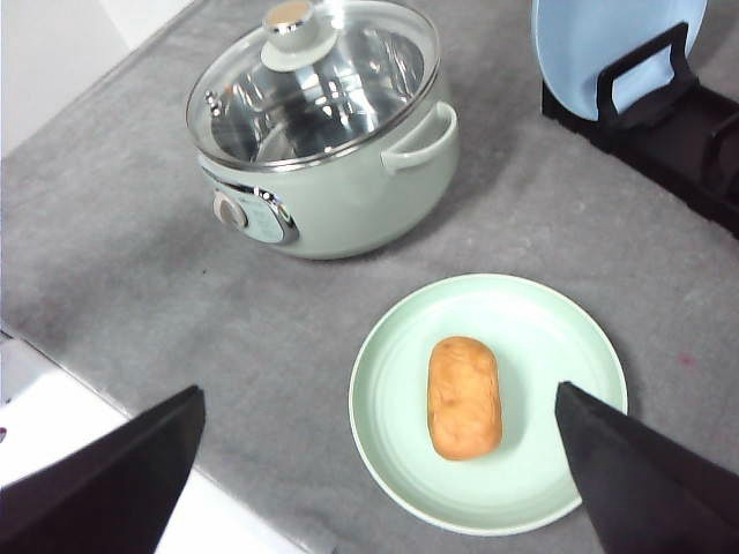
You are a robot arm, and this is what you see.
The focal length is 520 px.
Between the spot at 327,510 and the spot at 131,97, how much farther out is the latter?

43.1 cm

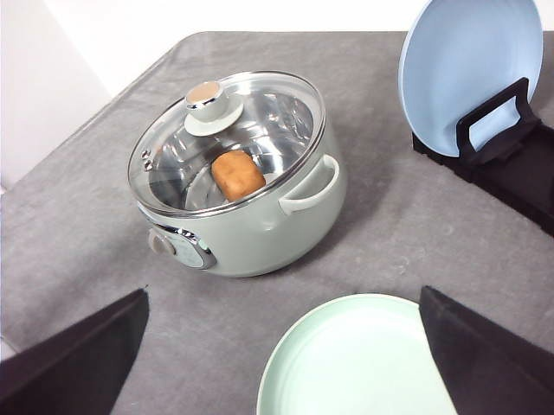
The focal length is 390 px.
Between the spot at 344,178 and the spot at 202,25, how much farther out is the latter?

56.8 cm

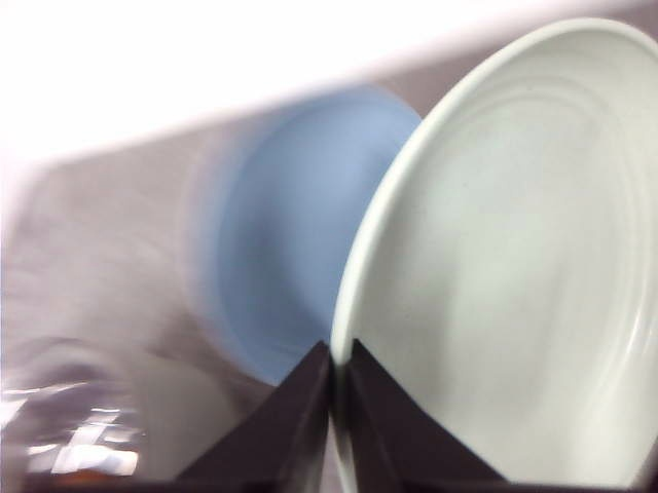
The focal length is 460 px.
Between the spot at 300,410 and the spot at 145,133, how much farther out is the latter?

66.5 cm

